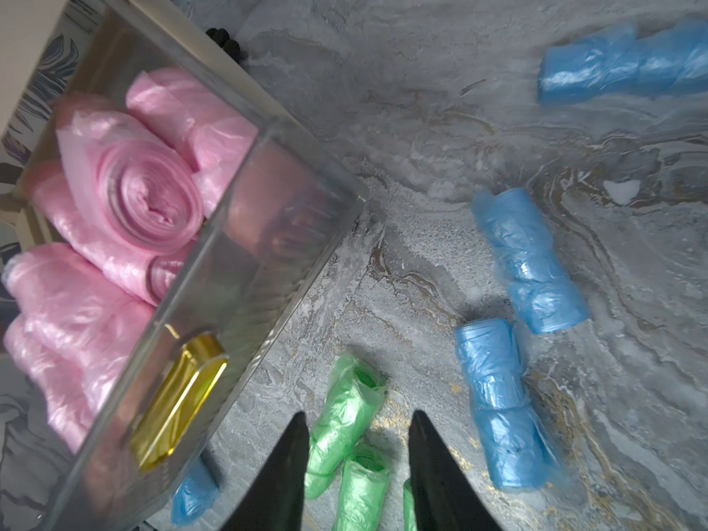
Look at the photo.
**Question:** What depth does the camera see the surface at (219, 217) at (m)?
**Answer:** 0.075 metres.

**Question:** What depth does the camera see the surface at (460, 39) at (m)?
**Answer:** 0.278 metres.

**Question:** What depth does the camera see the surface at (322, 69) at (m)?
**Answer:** 0.346 metres.

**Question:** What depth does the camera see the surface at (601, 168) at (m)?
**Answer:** 0.220 metres.

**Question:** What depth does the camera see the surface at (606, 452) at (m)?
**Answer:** 0.202 metres.

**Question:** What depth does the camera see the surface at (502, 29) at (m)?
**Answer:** 0.262 metres.

